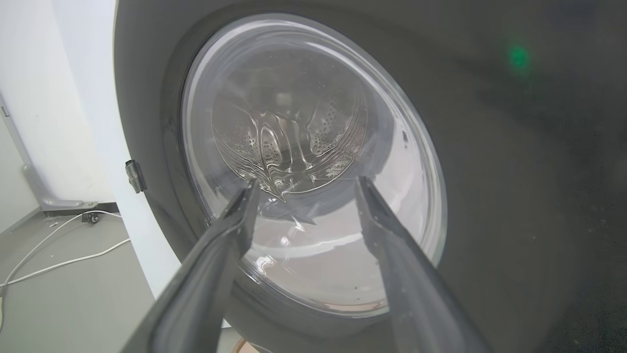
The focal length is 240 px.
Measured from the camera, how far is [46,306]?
0.64 metres

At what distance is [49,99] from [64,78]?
111mm

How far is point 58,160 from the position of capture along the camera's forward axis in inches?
35.76

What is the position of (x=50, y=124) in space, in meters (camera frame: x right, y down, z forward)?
(-0.968, -0.173, 0.844)

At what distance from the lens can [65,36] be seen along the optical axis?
0.936 ft

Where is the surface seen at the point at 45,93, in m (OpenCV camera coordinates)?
(-0.941, -0.274, 0.797)

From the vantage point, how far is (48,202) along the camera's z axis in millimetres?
964

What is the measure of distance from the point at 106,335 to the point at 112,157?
0.53 meters

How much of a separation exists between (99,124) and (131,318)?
567 millimetres

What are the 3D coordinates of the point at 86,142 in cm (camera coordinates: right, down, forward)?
(-86.3, -10.7, 89.2)

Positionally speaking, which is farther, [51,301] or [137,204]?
[51,301]

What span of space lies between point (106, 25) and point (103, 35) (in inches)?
0.48

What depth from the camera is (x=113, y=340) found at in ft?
1.86

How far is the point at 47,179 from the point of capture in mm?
936

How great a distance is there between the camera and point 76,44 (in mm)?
290

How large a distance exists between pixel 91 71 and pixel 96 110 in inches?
2.03

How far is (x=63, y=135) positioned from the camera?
34.23 inches

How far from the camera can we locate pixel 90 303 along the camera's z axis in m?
0.65

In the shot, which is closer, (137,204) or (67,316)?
(137,204)

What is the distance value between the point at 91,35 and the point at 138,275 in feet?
2.40
